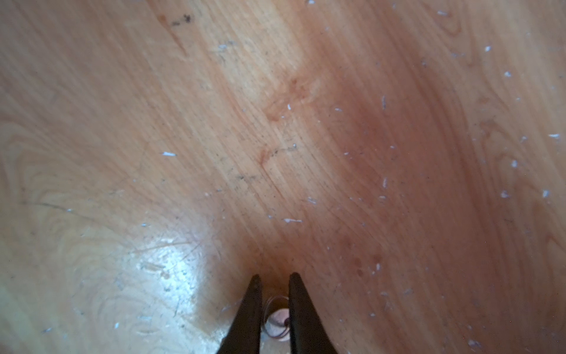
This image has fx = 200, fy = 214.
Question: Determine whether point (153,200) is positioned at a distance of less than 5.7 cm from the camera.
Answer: Nope

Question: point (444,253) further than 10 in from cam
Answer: Nope

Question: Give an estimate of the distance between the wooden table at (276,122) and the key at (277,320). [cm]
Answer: 9.3 cm

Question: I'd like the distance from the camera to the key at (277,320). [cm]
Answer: 10.0 cm

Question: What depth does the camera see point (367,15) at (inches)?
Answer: 4.1 in

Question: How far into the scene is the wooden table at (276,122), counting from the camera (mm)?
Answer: 100 mm

